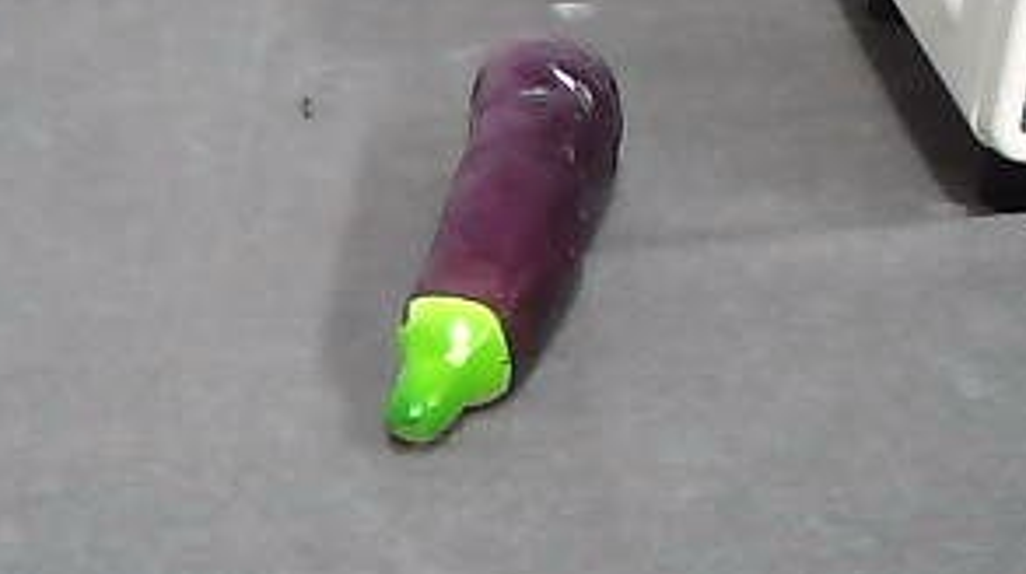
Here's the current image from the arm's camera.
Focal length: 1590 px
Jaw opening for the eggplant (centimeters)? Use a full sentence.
To grasp the eggplant, the gripper must open about 3.9 cm.

